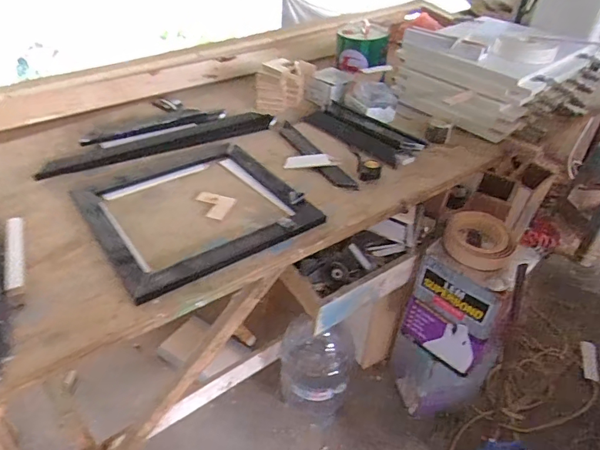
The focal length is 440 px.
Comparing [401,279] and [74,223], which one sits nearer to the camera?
[74,223]

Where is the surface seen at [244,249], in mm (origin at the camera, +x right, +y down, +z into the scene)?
(-115, 50, 913)

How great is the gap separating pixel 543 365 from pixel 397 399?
1.695 ft

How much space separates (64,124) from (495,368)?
1.588 m

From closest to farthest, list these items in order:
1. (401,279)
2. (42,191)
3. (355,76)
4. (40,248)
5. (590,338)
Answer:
(40,248) < (42,191) < (401,279) < (355,76) < (590,338)

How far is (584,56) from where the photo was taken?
1.305 meters

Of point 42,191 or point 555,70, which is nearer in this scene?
point 42,191

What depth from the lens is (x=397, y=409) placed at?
4.891ft

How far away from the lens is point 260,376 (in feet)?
5.255

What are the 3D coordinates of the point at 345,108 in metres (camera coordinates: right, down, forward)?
(0.140, -0.362, 1.374)

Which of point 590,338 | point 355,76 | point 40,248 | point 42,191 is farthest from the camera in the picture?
point 590,338

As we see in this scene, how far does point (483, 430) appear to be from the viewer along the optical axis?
1.400 m

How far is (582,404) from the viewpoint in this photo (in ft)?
4.745

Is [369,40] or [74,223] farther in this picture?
[369,40]

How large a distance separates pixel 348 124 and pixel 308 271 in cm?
47.0

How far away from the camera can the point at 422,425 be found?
57.03 inches

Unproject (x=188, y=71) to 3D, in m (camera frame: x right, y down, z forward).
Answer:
(-0.391, -0.541, 1.560)

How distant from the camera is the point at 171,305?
0.803 m

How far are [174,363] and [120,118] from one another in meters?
0.876

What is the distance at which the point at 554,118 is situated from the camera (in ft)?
4.266

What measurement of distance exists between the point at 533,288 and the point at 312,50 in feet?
4.209

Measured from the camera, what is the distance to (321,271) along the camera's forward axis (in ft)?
3.641

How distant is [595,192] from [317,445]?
172.8cm
